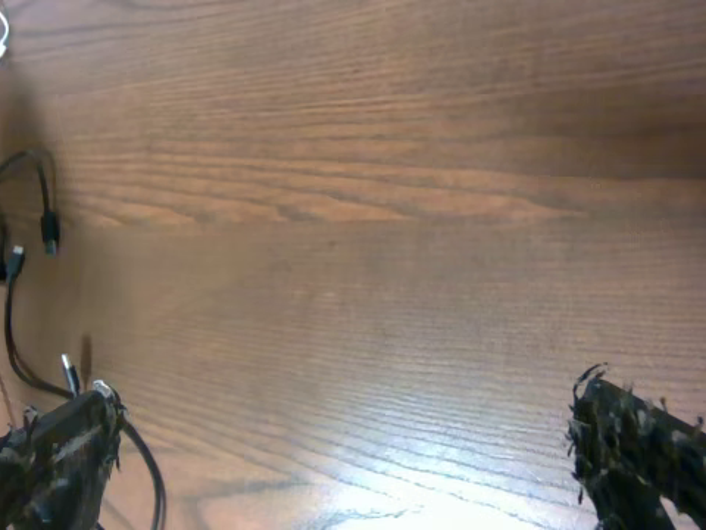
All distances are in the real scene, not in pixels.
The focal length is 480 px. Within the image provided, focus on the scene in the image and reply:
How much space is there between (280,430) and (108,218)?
0.258 meters

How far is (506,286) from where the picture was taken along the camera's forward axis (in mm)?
289

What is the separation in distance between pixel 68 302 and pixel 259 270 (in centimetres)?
21.5

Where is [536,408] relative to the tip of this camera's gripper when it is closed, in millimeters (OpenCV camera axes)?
(107, 47, 179)

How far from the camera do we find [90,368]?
0.413 metres

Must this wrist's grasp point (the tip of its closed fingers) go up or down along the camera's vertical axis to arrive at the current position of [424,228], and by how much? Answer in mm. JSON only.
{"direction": "up", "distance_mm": 58}

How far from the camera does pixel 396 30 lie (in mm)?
346

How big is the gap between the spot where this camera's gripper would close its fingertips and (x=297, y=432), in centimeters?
24.9

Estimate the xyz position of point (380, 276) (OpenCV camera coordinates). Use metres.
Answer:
(0.018, 0.007, 0.322)

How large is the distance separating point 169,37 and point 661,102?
1.321 feet

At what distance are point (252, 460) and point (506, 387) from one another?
0.184m

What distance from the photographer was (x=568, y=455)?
264mm

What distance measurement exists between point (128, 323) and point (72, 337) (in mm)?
71

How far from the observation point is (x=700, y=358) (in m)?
0.248

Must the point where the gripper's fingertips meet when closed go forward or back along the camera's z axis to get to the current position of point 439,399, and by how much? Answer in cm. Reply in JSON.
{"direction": "forward", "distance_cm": 20.0}

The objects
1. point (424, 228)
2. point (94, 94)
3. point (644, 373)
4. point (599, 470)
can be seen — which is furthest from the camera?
point (94, 94)

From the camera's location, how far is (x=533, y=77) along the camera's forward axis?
0.302 m

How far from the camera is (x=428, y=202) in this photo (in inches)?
12.46

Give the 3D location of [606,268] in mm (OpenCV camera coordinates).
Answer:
(141, 2, 271)

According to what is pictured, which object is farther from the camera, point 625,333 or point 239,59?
point 239,59

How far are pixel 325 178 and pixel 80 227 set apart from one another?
0.862 ft

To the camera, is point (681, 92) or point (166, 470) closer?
point (681, 92)

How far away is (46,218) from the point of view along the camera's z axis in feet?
1.512

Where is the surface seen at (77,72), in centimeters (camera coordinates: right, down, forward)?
(-29.0, -20.2, 48.6)

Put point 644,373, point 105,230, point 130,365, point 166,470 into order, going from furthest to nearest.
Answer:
point 105,230
point 130,365
point 166,470
point 644,373

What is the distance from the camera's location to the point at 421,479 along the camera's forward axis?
291mm

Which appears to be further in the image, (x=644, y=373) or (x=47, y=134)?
(x=47, y=134)
